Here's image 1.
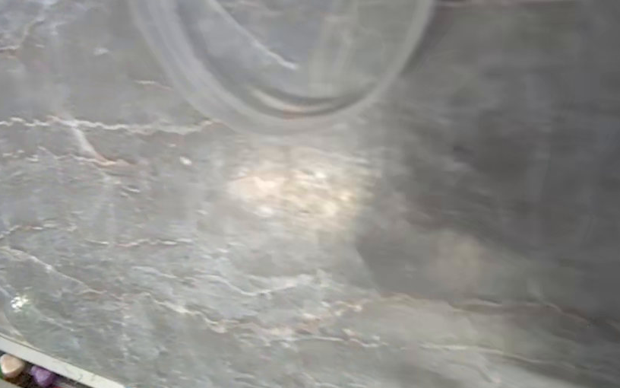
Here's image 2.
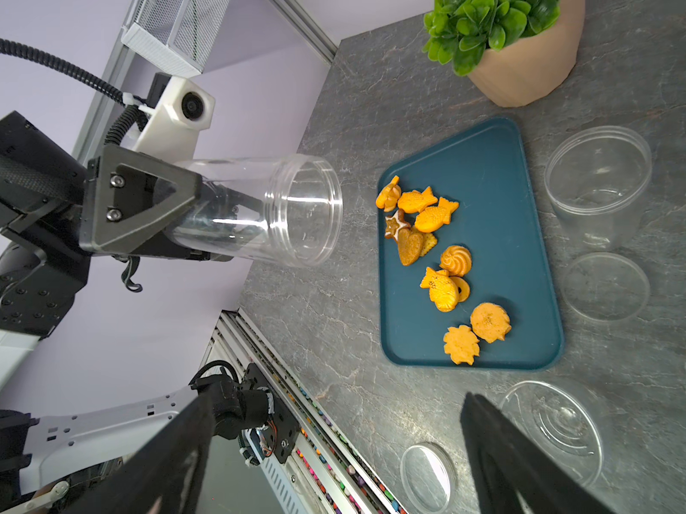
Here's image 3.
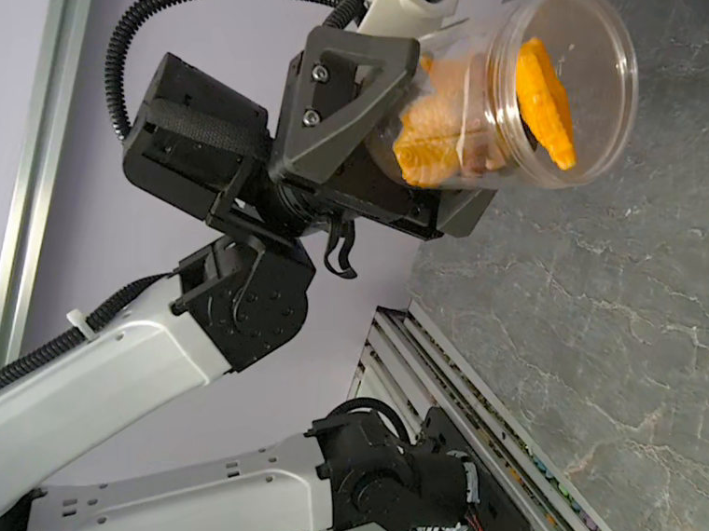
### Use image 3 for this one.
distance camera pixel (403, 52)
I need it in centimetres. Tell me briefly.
Its depth is about 26.2 centimeters.

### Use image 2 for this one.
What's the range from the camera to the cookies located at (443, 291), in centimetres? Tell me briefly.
Roughly 37.1 centimeters from the viewpoint.

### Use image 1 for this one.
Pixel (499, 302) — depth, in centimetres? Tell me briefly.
That's 11.6 centimeters.

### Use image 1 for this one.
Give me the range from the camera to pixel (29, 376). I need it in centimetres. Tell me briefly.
About 24.4 centimeters from the camera.

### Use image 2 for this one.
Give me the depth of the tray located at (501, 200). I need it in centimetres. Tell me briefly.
I'd say 37.8 centimeters.

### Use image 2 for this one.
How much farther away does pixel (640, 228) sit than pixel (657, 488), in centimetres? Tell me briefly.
It's 4.2 centimeters deeper.

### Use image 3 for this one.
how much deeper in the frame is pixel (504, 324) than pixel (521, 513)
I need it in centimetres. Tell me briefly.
Just about 8.0 centimeters.

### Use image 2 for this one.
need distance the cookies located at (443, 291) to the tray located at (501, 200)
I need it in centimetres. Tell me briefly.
approx 13.5 centimeters

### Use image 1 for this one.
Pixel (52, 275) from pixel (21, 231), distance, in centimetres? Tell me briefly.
Estimated: 1.7 centimeters.

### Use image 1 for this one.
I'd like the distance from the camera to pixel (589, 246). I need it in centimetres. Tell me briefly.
Maybe 10.5 centimeters.

